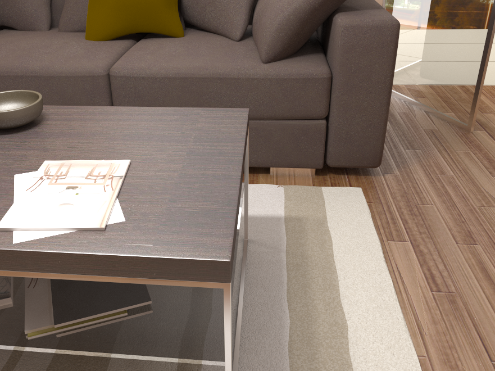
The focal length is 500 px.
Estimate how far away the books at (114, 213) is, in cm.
122.6
